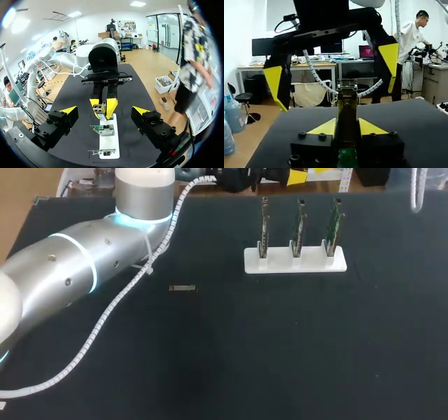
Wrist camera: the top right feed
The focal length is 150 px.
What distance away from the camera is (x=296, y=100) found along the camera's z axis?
150.2 centimetres

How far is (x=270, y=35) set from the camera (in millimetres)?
2734

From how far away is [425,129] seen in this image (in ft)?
1.335

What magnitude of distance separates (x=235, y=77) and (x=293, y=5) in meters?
1.816

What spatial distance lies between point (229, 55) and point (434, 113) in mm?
2683

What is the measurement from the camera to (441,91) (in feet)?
5.201

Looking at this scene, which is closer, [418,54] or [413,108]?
[413,108]

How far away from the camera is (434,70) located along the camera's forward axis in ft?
5.318

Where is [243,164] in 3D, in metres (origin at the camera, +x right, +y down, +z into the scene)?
(-0.896, 0.806, 1.034)

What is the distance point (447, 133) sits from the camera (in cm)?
35.5

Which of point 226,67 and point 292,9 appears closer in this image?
point 226,67

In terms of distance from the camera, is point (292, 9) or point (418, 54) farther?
point (292, 9)

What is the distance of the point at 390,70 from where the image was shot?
0.361 feet

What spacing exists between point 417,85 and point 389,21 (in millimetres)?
1426

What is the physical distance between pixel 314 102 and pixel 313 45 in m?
1.413

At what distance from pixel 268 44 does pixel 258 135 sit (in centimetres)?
179.0

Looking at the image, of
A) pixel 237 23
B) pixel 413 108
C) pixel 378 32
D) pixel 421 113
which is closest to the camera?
pixel 378 32

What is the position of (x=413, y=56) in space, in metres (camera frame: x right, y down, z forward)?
(1.182, -0.394, 1.972)

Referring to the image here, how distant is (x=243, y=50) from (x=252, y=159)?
2.695 metres

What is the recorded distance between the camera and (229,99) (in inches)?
60.04

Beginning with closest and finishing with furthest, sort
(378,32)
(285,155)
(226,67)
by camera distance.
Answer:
(378,32), (285,155), (226,67)

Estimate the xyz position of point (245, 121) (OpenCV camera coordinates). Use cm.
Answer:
(-130.3, 58.1, 176.1)

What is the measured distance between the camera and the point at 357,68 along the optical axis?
2.684 metres
